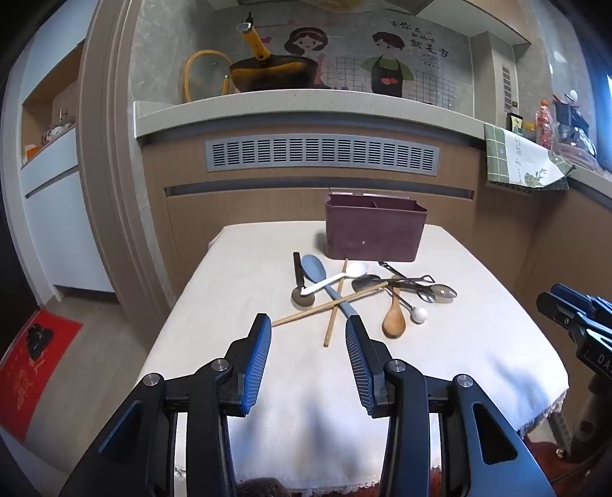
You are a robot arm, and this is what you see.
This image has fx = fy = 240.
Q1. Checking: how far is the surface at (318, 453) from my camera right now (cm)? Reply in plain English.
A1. From where the picture was taken, the surface at (318, 453) is about 15 cm away.

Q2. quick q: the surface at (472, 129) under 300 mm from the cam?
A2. No

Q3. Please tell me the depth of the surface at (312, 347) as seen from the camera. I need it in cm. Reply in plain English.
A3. From where the picture was taken, the surface at (312, 347) is about 26 cm away.

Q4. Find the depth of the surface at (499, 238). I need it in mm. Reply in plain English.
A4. The surface at (499, 238) lies at roughly 622 mm from the camera.

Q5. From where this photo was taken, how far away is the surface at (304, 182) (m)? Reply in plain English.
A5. In camera coordinates, the surface at (304, 182) has a depth of 0.55 m.

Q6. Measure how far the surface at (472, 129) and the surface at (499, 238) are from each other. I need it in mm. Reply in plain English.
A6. Between the surface at (472, 129) and the surface at (499, 238), the distance is 407 mm.

